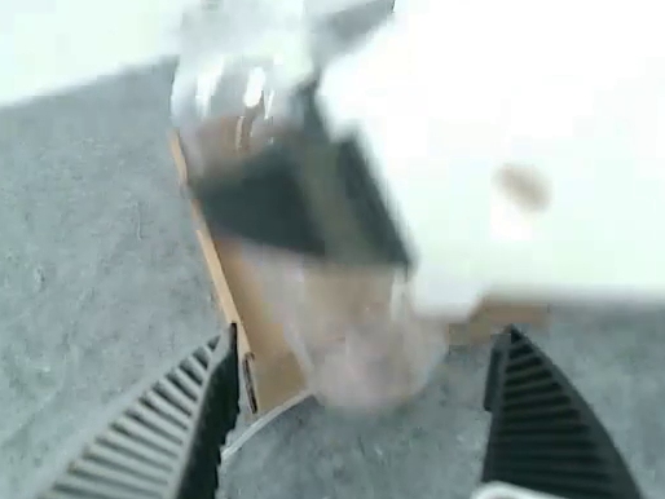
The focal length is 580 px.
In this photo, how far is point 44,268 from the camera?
28.7 cm

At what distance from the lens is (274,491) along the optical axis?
22.4 cm

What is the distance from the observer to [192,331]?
266mm

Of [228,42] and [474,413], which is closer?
[228,42]

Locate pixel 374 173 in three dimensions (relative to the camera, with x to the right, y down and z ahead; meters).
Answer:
(0.008, -0.014, 0.105)

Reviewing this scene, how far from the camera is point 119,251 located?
293mm

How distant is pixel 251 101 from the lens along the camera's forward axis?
12.9cm

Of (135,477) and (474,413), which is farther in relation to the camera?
(474,413)

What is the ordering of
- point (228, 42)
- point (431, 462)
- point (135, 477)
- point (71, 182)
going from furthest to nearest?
point (71, 182) > point (431, 462) > point (228, 42) > point (135, 477)

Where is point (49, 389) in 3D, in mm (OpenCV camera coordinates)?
(-123, 61, 250)

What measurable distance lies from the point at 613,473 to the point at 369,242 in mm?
54

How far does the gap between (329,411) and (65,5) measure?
1.098ft

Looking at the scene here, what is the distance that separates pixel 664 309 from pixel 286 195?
21.8cm

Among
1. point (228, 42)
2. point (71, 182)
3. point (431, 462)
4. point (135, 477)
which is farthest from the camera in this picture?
point (71, 182)

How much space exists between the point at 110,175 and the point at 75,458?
0.868 feet

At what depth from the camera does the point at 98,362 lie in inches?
10.12

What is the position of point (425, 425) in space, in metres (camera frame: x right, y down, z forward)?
(0.037, 0.071, 0.237)

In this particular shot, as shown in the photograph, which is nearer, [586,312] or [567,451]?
[567,451]

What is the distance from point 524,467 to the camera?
0.289 ft

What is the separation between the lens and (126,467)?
0.085 m

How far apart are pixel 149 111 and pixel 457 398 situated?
24.9cm

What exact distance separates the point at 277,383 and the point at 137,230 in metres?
0.125

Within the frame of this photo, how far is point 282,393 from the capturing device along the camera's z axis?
23.4 centimetres
